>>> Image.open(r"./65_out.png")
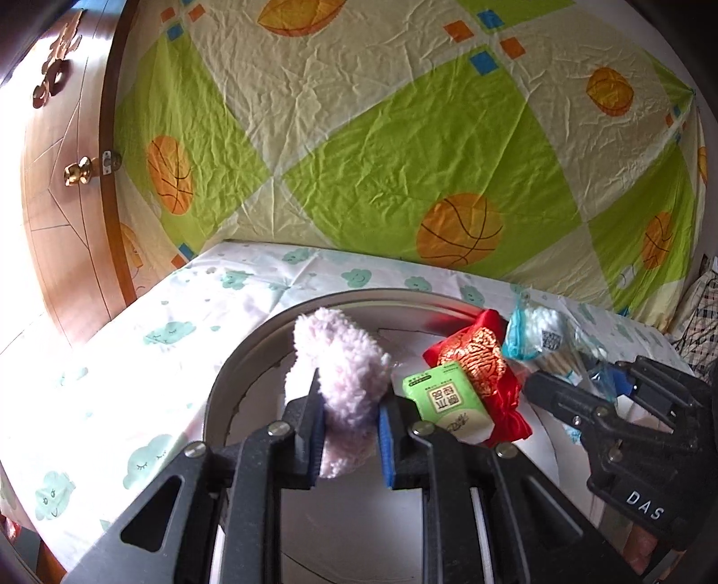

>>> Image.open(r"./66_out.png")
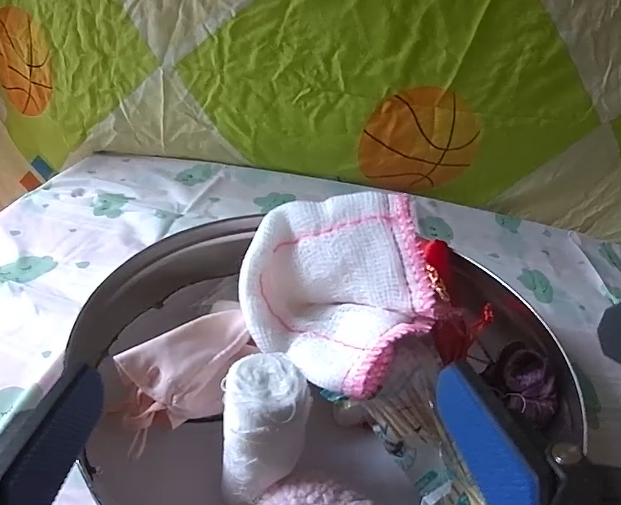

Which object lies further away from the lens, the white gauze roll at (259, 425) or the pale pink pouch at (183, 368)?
Of the white gauze roll at (259, 425) and the pale pink pouch at (183, 368), the one with the larger depth is the pale pink pouch.

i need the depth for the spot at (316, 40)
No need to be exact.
The z-distance from the camera to the spot at (316, 40) is 16 in.

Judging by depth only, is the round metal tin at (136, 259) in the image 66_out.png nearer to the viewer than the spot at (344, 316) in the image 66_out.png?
No

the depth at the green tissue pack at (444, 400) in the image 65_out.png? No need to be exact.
The camera depth at the green tissue pack at (444, 400) in the image 65_out.png is 7 in.

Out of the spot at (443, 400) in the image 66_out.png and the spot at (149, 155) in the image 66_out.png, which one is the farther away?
For the spot at (443, 400) in the image 66_out.png versus the spot at (149, 155) in the image 66_out.png, the deeper object is the spot at (149, 155) in the image 66_out.png.

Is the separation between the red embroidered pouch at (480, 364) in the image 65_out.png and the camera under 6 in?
No

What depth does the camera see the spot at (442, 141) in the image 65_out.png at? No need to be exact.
In camera coordinates, the spot at (442, 141) in the image 65_out.png has a depth of 13 in.

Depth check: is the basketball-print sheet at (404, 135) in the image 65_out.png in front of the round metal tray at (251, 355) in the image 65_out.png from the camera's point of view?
No

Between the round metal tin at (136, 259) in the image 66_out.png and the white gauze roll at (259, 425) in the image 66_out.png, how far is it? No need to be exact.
Measured in 3D, the distance from the white gauze roll at (259, 425) in the image 66_out.png to the round metal tin at (136, 259) in the image 66_out.png is 5 in.

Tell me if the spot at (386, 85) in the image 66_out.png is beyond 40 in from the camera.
No

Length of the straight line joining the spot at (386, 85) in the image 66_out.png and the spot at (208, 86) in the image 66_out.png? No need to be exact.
distance from the spot at (386, 85) in the image 66_out.png to the spot at (208, 86) in the image 66_out.png is roughly 8 in

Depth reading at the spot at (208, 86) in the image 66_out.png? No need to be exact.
The camera sees the spot at (208, 86) in the image 66_out.png at a depth of 18 in.

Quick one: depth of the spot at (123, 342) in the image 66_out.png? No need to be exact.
The spot at (123, 342) in the image 66_out.png is at a depth of 9 in.

